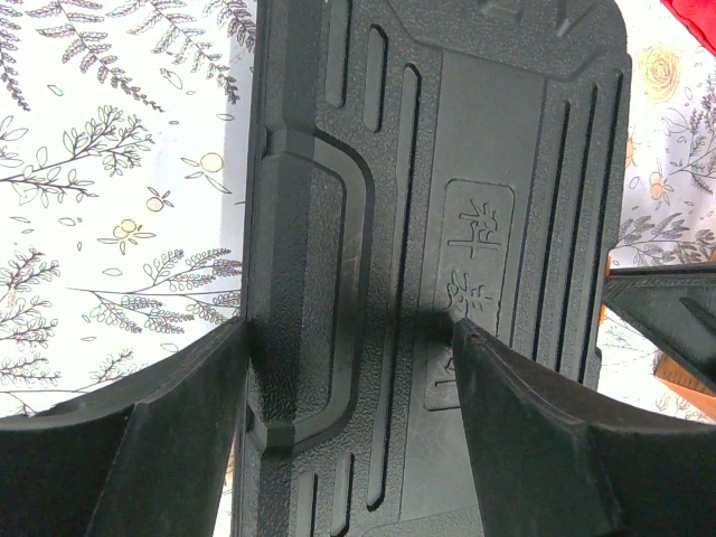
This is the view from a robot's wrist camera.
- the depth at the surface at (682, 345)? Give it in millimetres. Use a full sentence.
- The camera sees the surface at (682, 345) at a depth of 205 mm.
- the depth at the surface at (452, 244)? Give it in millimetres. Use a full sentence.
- The camera sees the surface at (452, 244) at a depth of 143 mm.
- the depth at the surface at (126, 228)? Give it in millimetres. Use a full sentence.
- The camera sees the surface at (126, 228) at a depth of 165 mm.
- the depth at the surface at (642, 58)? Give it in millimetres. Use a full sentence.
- The camera sees the surface at (642, 58) at a depth of 253 mm.
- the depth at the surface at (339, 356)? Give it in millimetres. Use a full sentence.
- The camera sees the surface at (339, 356) at a depth of 132 mm.
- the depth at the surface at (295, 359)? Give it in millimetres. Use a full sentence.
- The camera sees the surface at (295, 359) at a depth of 126 mm.
